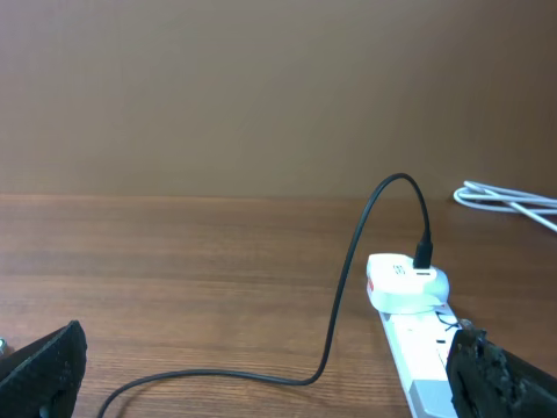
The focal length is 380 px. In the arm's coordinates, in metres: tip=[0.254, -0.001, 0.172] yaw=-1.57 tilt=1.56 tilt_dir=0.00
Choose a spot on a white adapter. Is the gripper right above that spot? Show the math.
White adapter: at (405, 282)
Going straight down, the gripper lands: below the picture
Error right in the picture ≈ 0.125 m
Error up in the picture ≈ 0.208 m
Picture right, in the arm's axes = (cos(yaw), sin(yaw)) = (cos(-1.57), sin(-1.57)) = (0.001, -1.000)
Picture up, in the arm's axes = (-sin(yaw), cos(yaw)) = (1.000, 0.001)
Move = error right × picture right + error up × picture up = 0.125 × (0.001, -1.000) + 0.208 × (1.000, 0.001) = (0.208, -0.125) m
Target = tip + move = (0.254, -0.001) + (0.208, -0.125) = (0.462, -0.126) m
Distance to move = √(0.208² + (-0.125)²) = 0.243 m
Lined up (within 0.02 m)? 0.243 ≥ 0.02, so no
